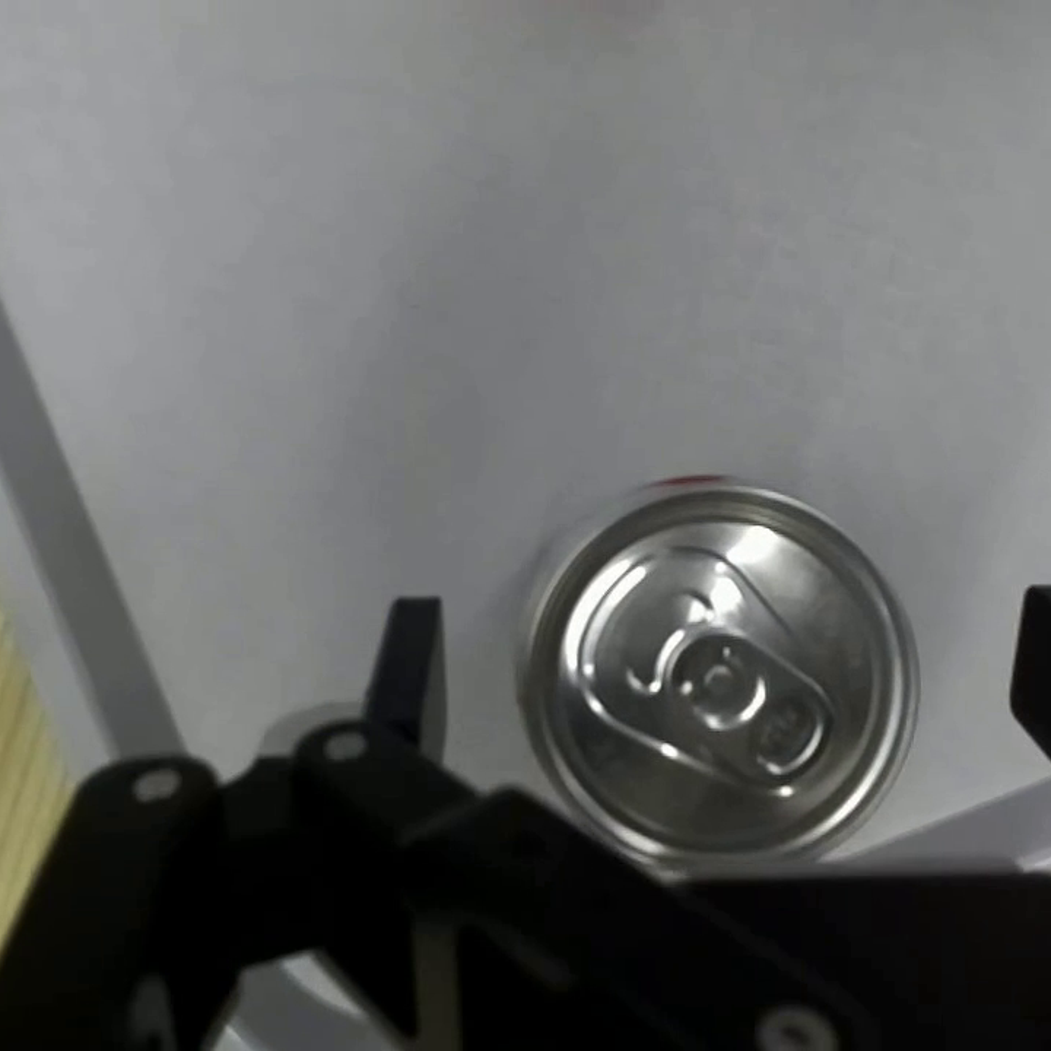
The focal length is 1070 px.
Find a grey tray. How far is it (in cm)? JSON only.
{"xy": [362, 275], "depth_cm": 25.3}
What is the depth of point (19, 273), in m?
0.250
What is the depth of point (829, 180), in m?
0.253
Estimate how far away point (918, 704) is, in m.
0.255
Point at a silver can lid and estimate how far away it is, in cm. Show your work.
Pixel: (718, 661)
Edges: (522, 686), (914, 654)
Span in the image = sqrt((914 - 522)^2 + (686 - 654)^2) = 393 px
Physical span: about 9.1 cm
Depth = focal length * physical span / span in the image = 1070 * 9.1 / 393 = 24.8 cm
